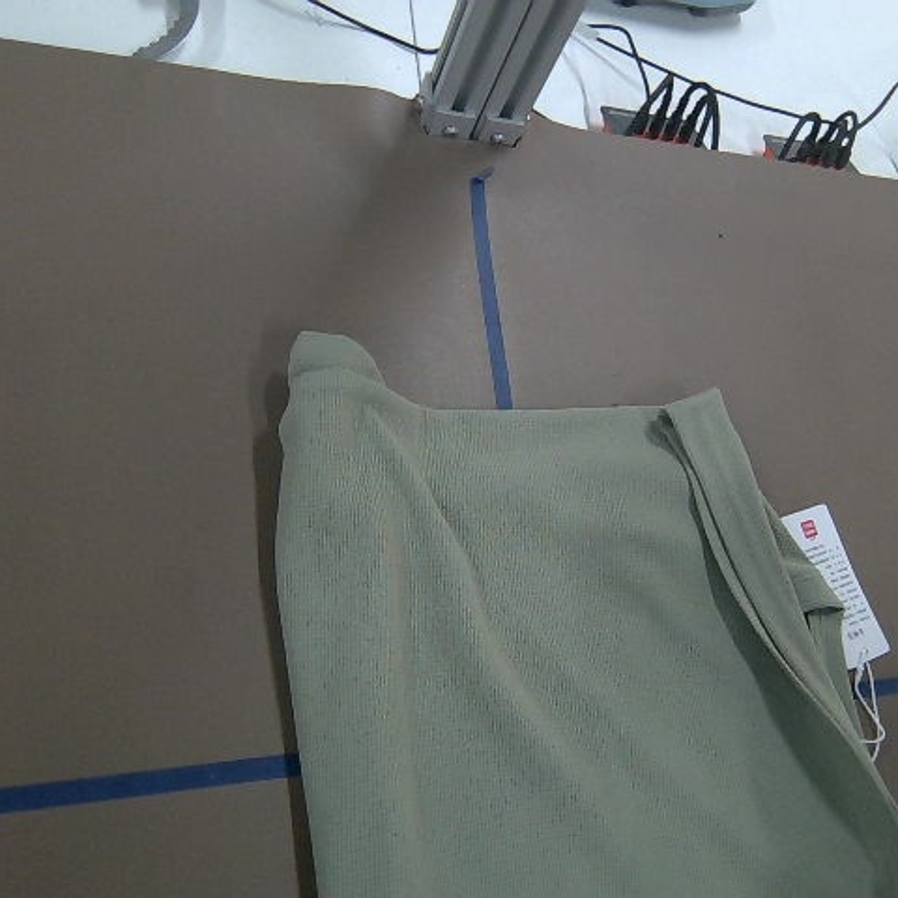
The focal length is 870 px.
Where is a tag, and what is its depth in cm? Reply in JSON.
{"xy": [814, 532], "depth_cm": 56.2}
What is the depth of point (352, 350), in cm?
46.2
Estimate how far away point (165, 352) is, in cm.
45.1
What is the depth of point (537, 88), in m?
0.539
